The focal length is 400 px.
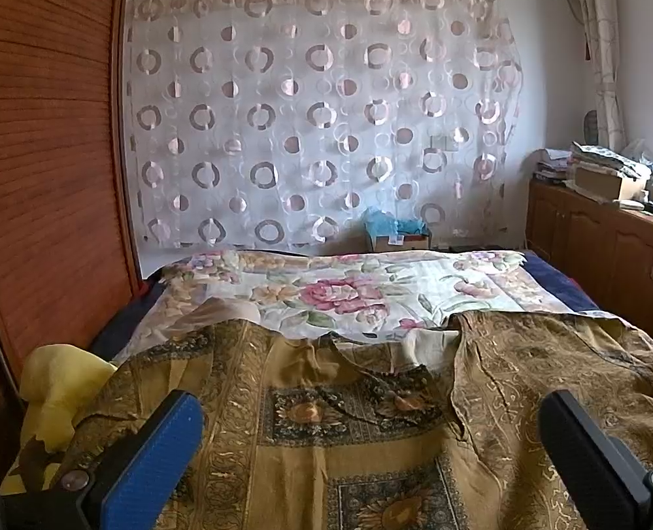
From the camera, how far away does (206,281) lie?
1.29 m

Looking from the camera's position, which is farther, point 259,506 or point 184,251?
point 184,251

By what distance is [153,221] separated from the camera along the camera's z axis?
6.887ft

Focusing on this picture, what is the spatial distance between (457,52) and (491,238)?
1098mm

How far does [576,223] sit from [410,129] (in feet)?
3.29

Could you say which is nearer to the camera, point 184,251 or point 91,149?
point 91,149

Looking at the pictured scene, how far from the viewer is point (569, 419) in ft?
0.26

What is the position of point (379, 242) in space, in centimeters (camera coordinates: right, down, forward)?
(26.4, -11.2, 202.3)

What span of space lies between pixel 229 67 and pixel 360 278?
1330 mm

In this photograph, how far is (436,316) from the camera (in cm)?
109.6

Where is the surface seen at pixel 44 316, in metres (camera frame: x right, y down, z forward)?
(-0.633, 0.103, 0.739)

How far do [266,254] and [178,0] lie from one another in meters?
1.49

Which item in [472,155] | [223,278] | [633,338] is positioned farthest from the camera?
[472,155]

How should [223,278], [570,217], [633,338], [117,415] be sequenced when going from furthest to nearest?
[570,217], [223,278], [633,338], [117,415]

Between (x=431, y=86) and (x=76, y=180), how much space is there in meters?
1.76

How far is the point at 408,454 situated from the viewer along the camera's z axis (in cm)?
30.3

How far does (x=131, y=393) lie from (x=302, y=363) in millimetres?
186

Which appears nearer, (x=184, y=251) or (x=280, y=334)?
(x=280, y=334)

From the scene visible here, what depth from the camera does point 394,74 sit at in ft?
6.37

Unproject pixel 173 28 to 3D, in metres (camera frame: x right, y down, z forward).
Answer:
(-0.834, -1.245, 1.768)

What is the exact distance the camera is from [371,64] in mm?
1919

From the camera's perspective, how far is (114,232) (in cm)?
113.7

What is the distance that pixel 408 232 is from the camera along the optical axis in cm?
206.0
